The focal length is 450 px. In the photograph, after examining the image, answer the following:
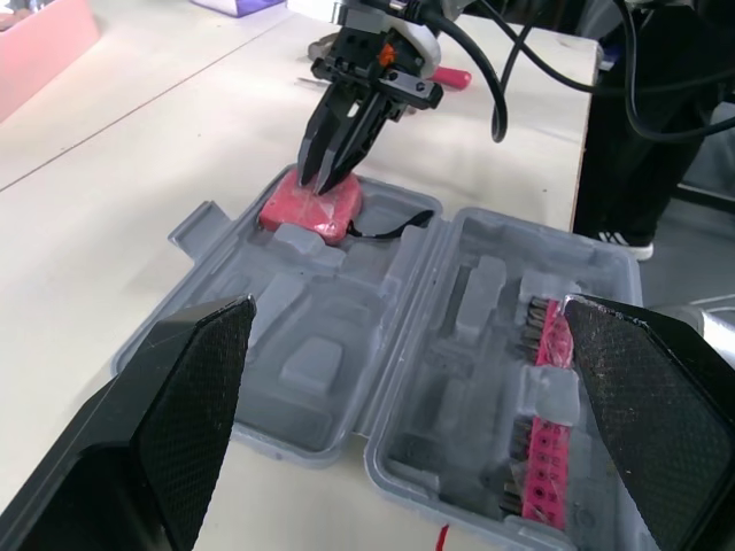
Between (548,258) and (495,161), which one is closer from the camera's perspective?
(548,258)

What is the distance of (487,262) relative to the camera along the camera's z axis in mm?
285

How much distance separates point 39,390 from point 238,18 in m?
0.55

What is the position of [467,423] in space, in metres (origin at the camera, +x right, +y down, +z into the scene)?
(0.050, 0.073, 0.219)

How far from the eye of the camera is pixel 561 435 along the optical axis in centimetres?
20.8

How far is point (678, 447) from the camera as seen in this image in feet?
0.21

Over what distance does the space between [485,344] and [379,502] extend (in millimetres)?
101

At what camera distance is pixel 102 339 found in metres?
0.24

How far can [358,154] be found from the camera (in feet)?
0.96

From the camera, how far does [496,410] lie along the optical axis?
0.23 metres

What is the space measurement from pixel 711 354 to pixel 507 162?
36.1cm

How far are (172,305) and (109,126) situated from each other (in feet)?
0.80

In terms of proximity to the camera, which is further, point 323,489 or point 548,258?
point 548,258

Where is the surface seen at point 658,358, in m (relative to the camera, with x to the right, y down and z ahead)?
(0.046, 0.013, 0.070)

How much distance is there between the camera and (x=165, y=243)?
0.30 m

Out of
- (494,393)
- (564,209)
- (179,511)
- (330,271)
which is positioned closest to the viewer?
(179,511)

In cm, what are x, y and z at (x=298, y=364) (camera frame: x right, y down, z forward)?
(-3.5, 4.6, 23.2)

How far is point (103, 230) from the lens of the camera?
0.30 m

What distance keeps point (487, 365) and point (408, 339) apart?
1.80 inches

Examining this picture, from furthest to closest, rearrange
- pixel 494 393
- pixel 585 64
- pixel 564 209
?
pixel 585 64, pixel 564 209, pixel 494 393

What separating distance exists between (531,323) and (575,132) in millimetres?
280

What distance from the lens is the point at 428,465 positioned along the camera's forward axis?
203 mm

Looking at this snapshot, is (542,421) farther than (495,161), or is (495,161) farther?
(495,161)
